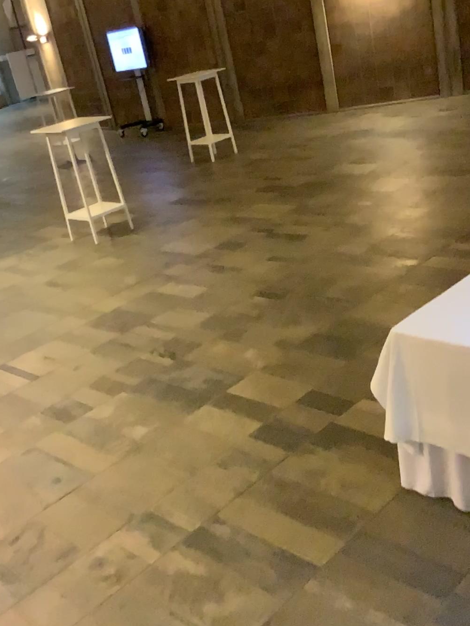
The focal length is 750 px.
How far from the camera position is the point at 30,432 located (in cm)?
427

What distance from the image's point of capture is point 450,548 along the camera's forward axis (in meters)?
2.72

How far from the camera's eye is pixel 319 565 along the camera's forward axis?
2.78 metres

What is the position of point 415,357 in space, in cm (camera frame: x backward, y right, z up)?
(-273, 66, -16)

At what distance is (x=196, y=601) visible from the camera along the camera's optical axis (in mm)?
2752

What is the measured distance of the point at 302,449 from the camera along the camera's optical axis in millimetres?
3546

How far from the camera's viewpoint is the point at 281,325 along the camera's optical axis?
4.87 metres

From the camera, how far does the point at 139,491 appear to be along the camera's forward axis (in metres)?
3.49

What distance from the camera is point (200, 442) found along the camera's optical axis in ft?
12.5

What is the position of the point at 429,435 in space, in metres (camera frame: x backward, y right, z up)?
(-2.85, 0.74, -0.47)

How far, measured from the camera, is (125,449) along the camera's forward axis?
3.87 m

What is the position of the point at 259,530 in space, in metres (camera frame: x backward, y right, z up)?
(-3.05, 0.10, -0.88)
